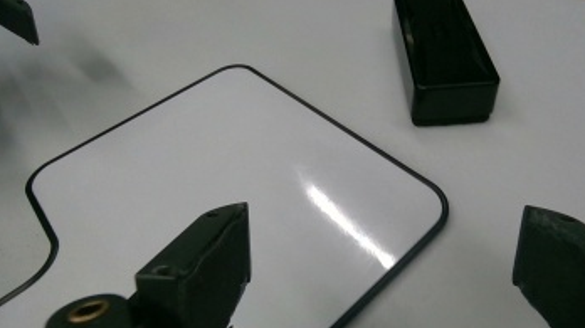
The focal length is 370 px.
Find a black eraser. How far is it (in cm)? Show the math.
Pixel: (451, 78)
Edges: (402, 65), (485, 49)
Size in pixels = sqrt((485 - 402)^2 + (65 - 49)^2) = 85 px
Actual size ≈ 5.0 cm
Depth = focal length * actual size / size in pixels = 370 * 5.0 / 85 = 21.8 cm
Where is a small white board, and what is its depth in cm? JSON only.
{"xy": [231, 143], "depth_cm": 22.4}
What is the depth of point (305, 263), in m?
0.170
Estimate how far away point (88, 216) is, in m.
0.199
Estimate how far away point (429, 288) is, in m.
0.160
